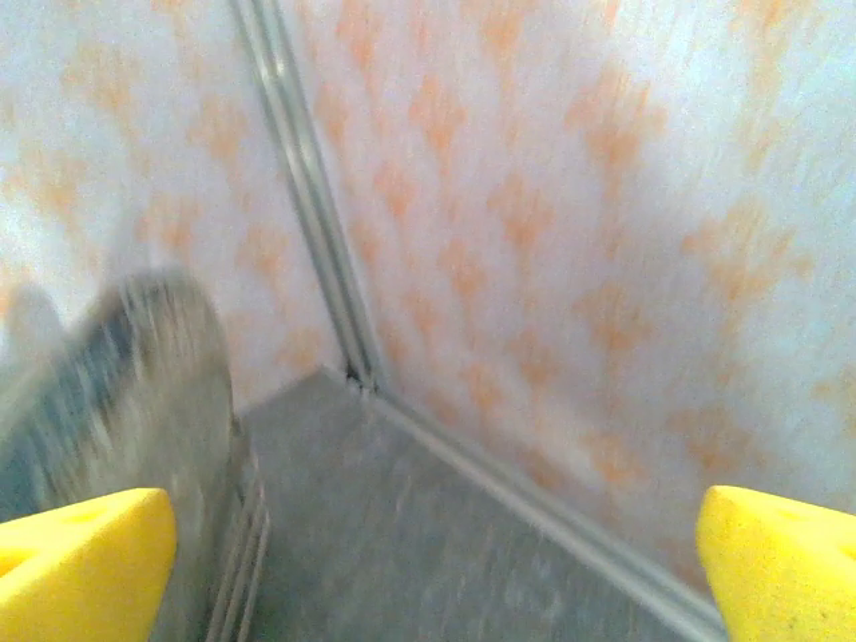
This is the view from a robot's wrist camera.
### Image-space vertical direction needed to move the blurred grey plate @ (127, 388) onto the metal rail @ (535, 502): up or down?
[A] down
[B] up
[A]

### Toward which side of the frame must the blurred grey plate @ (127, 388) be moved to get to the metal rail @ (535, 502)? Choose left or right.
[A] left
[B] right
[B]

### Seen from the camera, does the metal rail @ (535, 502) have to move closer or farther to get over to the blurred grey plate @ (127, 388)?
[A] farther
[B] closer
[B]

